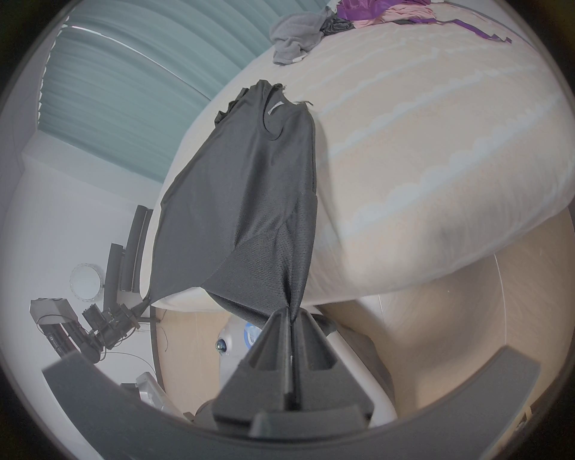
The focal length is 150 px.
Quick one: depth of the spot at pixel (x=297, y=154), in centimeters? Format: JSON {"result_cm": 15.3}
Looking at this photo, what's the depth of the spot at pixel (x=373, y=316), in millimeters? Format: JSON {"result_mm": 410}
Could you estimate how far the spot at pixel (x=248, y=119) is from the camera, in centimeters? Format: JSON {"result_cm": 24.8}
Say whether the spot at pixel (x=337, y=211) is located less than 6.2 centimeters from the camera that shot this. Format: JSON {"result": false}
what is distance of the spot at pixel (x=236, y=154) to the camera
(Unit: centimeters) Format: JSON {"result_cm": 23.1}
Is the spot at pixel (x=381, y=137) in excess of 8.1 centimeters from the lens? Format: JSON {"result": true}
